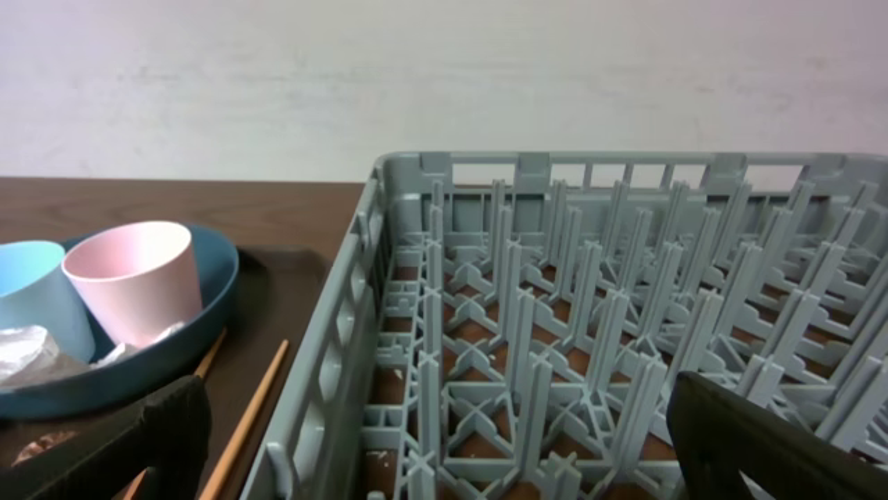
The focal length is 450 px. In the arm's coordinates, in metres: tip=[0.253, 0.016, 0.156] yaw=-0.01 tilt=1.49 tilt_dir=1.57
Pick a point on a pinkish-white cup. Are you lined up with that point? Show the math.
Pinkish-white cup: at (128, 250)
Going straight down, the gripper lands: below the picture
Error right in the picture ~ -0.227 m
Error up in the picture ~ 0.209 m
Picture right, in the arm's axes = (cos(yaw), sin(yaw)) = (cos(-0.01), sin(-0.01)) = (1.000, -0.010)
Picture up, in the arm's axes = (-sin(yaw), cos(yaw)) = (0.010, 1.000)
Move = error right * picture right + error up * picture up = -0.227 * (1.000, -0.010) + 0.209 * (0.010, 1.000) = (-0.225, 0.211) m
Goal = tip + move = (0.253, 0.016) + (-0.225, 0.211) = (0.028, 0.227) m
Distance to move = sqrt((-0.225)**2 + 0.211**2) = 0.308 m
Lined up (within 0.02 m)? 0.308 >= 0.02, so no
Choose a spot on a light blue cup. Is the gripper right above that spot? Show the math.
Light blue cup: at (42, 300)
Going straight down, the gripper lands: below the picture
Error right in the picture ~ -0.251 m
Error up in the picture ~ 0.156 m
Picture right, in the arm's axes = (cos(yaw), sin(yaw)) = (cos(-0.01), sin(-0.01)) = (1.000, -0.010)
Picture up, in the arm's axes = (-sin(yaw), cos(yaw)) = (0.010, 1.000)
Move = error right * picture right + error up * picture up = -0.251 * (1.000, -0.010) + 0.156 * (0.010, 1.000) = (-0.249, 0.159) m
Goal = tip + move = (0.253, 0.016) + (-0.249, 0.159) = (0.004, 0.175) m
Distance to move = sqrt((-0.249)**2 + 0.159**2) = 0.295 m
Lined up (within 0.02 m)? 0.295 >= 0.02, so no
